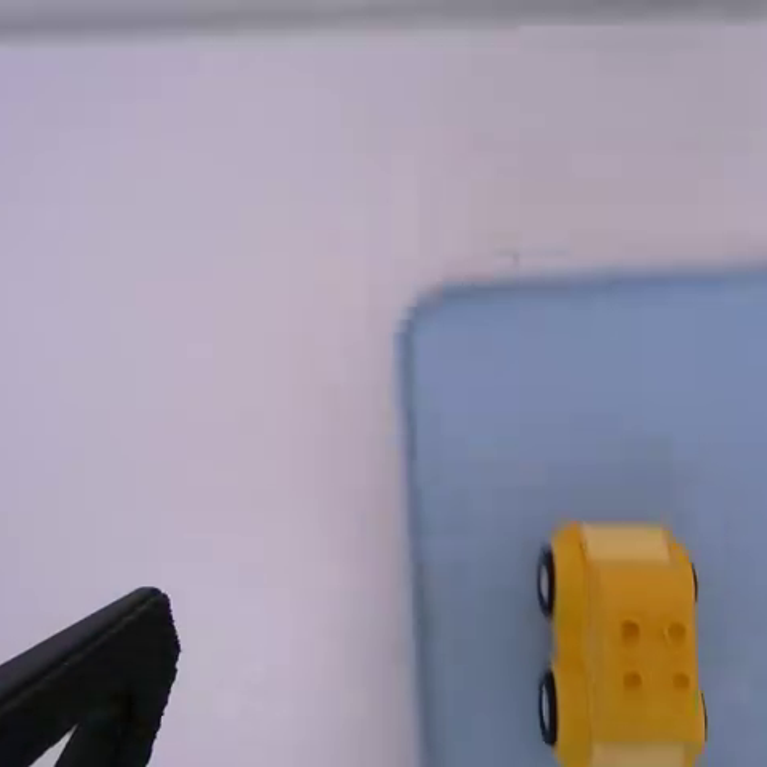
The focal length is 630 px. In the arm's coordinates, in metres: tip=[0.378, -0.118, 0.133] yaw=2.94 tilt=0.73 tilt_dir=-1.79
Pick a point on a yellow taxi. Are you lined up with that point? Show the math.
Yellow taxi: at (615, 647)
Where the gripper would land if lowered vertically: (468, 589)
Offset right in the image ≈ 0.045 m
Offset up in the image ≈ -0.016 m
Image right, in the arm's axes = (cos(yaw), sin(yaw)) = (cos(2.94), sin(2.94)) = (-0.980, 0.200)
Image up, in the arm's axes = (-sin(yaw), cos(yaw)) = (-0.200, -0.980)
Move = offset right × image right + offset up × image up = 0.045 × (-0.980, 0.200) + (-0.016) × (-0.200, -0.980) = (-0.041, 0.025) m
Target = tip + move = (0.378, -0.118) + (-0.041, 0.025) = (0.337, -0.093) m
Length of the move = √((-0.041)² + 0.025²) = 0.048 m
Lined up (within 0.02 m)? 0.048 ≥ 0.02, so no
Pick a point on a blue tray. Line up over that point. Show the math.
Blue tray: at (500, 433)
Where the gripper would land if lowered vertically: (468, 589)
Offset right in the image ≈ 0.015 m
Offset up in the image ≈ 0.066 m
Image right, in the arm's axes = (cos(yaw), sin(yaw)) = (cos(2.94), sin(2.94)) = (-0.980, 0.200)
Image up, in the arm's axes = (-sin(yaw), cos(yaw)) = (-0.200, -0.980)
Move = offset right × image right + offset up × image up = 0.015 × (-0.980, 0.200) + 0.066 × (-0.200, -0.980) = (-0.028, -0.062) m
Target = tip + move = (0.378, -0.118) + (-0.028, -0.062) = (0.350, -0.180) m
Length of the move = √((-0.028)² + (-0.062)²) = 0.068 m
Already lined up (within 0.02 m)? 0.068 ≥ 0.02, so no
